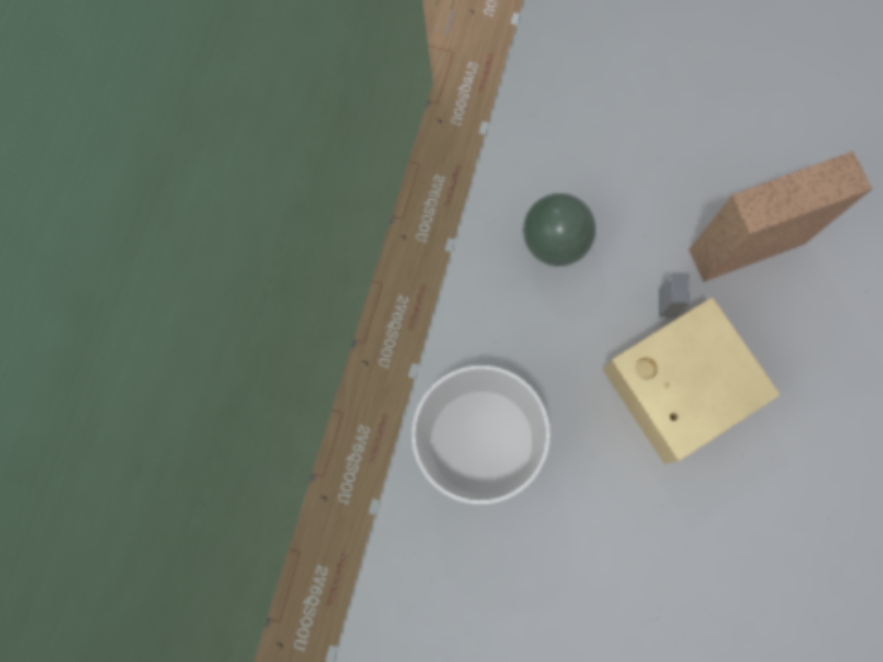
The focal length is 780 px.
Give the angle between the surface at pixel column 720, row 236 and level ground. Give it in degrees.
90 degrees
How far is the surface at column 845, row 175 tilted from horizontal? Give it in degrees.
0 degrees
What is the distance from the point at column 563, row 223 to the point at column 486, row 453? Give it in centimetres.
21 cm
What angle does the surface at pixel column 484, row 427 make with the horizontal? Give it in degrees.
0 degrees
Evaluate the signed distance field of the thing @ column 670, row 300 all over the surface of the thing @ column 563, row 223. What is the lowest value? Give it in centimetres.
7 cm
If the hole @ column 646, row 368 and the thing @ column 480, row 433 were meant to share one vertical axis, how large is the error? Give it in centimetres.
15 cm
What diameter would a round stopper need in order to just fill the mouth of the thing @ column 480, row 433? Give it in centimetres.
10 cm
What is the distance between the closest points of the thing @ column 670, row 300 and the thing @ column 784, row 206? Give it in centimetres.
3 cm
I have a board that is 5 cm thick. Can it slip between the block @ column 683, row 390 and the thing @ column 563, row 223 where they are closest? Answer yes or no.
yes
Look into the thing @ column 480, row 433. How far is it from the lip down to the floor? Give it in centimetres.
8 cm
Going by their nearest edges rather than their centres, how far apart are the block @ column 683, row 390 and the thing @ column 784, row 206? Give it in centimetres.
3 cm
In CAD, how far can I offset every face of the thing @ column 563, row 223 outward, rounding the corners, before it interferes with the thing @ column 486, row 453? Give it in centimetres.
12 cm
